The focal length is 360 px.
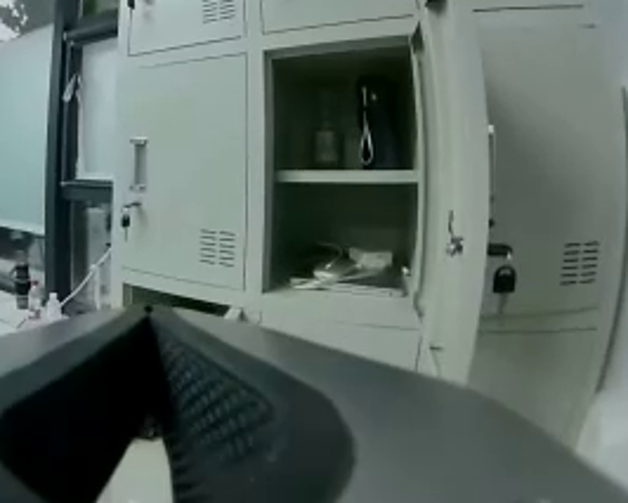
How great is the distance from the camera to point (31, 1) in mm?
1300

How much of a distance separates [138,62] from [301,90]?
1.436 feet

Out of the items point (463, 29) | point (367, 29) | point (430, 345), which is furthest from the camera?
point (367, 29)

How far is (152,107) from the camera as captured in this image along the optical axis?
0.596 meters

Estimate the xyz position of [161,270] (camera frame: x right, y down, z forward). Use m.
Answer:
(-0.283, 0.047, 0.664)

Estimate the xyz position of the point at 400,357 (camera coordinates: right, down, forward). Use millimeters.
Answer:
(142, 171, 636)

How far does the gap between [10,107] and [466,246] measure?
7.671 feet

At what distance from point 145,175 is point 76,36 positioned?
4.400 ft

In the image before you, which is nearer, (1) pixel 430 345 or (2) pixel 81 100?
(1) pixel 430 345

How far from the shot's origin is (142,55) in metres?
0.574

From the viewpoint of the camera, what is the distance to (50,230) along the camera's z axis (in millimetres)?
1482

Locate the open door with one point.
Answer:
(449,204)

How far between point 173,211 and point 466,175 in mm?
492

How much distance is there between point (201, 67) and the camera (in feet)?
1.867

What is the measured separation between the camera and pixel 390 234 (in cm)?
99.2

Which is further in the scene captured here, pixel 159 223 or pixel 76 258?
pixel 76 258

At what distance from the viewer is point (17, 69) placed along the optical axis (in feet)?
4.638

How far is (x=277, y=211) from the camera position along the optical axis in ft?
2.180
